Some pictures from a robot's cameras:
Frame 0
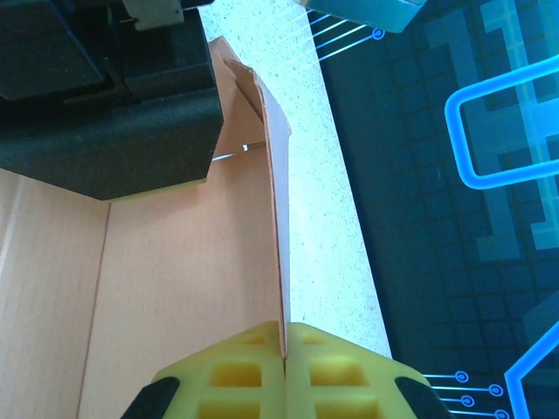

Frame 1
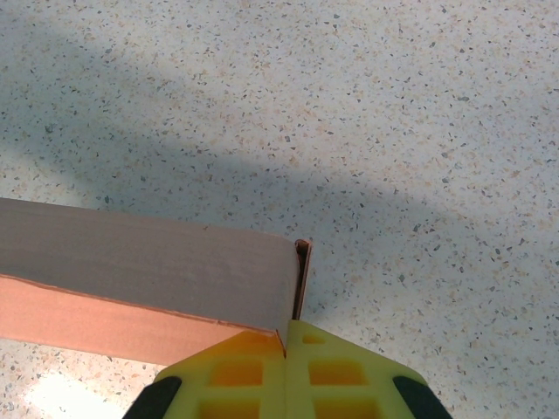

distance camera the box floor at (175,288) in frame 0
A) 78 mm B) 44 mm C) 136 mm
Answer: C
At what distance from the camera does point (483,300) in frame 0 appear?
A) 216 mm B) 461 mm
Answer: B
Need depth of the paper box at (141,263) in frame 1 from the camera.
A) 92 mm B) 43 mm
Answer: A
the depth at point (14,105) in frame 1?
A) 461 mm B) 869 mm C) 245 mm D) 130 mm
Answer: C
